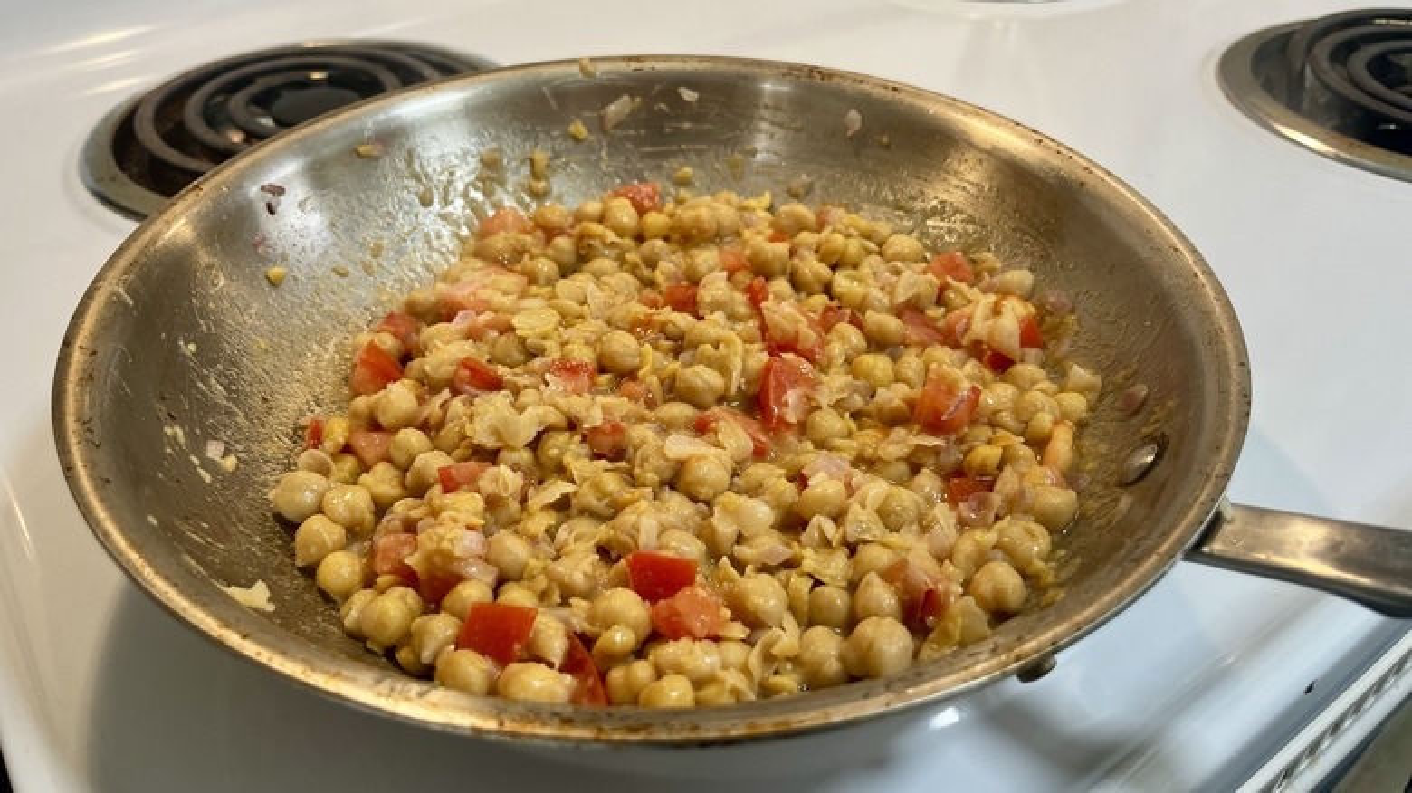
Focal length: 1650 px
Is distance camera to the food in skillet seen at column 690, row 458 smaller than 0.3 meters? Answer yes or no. no
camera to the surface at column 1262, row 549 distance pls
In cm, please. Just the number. 35.3
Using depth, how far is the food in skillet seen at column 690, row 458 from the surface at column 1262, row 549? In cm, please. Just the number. 15.2
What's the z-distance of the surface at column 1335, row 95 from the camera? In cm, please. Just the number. 59.3
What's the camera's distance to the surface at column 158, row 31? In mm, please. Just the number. 627
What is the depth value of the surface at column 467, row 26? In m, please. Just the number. 0.639
